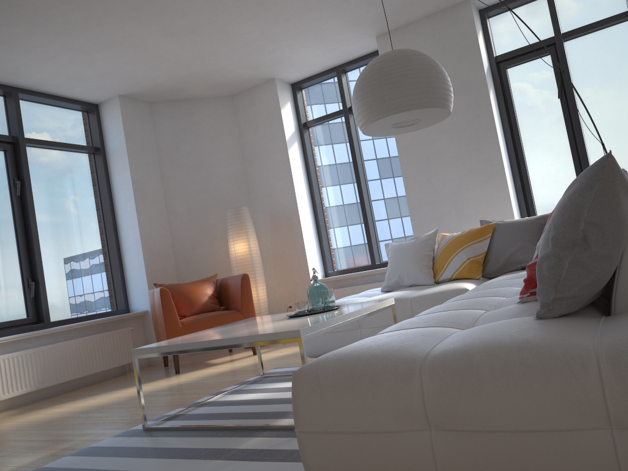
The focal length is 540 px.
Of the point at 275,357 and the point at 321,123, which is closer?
the point at 275,357

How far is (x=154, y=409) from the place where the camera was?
3.46 metres

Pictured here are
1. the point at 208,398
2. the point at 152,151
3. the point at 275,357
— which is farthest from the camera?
the point at 152,151

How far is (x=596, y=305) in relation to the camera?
180 centimetres

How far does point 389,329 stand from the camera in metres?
2.04

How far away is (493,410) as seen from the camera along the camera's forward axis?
50.8 inches

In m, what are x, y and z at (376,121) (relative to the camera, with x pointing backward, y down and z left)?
(-3.08, -0.65, -0.35)

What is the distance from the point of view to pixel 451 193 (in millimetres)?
5352

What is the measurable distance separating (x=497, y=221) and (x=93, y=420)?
317 cm

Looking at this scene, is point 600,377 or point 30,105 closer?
point 600,377

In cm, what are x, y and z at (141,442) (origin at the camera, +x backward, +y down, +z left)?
(-264, 101, 84)

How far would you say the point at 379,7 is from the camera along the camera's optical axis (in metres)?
5.05

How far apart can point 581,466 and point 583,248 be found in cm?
58

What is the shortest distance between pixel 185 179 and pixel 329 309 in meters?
3.84

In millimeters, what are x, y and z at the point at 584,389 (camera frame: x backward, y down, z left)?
(-1196, 338, -594)

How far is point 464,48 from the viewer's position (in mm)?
5243

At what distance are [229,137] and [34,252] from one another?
2.55 m

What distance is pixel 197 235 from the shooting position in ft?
21.0

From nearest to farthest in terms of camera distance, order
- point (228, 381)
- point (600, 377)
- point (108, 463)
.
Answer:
point (600, 377) → point (108, 463) → point (228, 381)

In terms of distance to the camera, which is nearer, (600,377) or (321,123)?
(600,377)

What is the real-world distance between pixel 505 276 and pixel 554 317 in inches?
83.6

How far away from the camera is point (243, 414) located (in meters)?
2.86

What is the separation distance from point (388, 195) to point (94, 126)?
3433 millimetres
